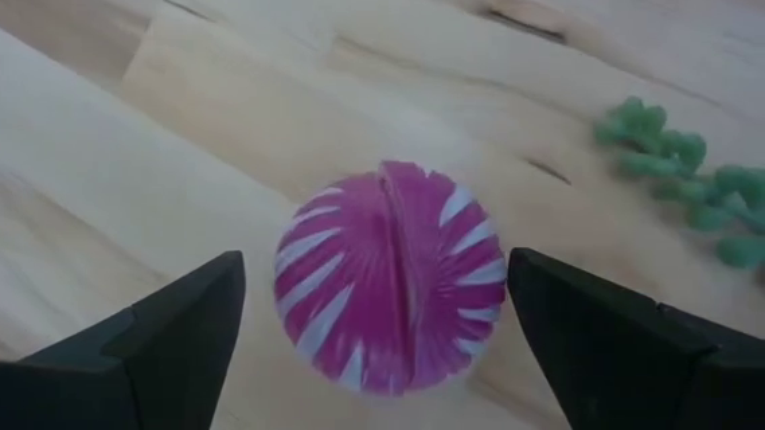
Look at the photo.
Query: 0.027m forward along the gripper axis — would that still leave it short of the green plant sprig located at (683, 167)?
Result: nope
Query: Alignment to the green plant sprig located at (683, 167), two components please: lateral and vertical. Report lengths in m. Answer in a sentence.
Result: The alignment correction needed for the green plant sprig located at (683, 167) in the gripper's own frame is 0.079m to the right and 0.022m up.
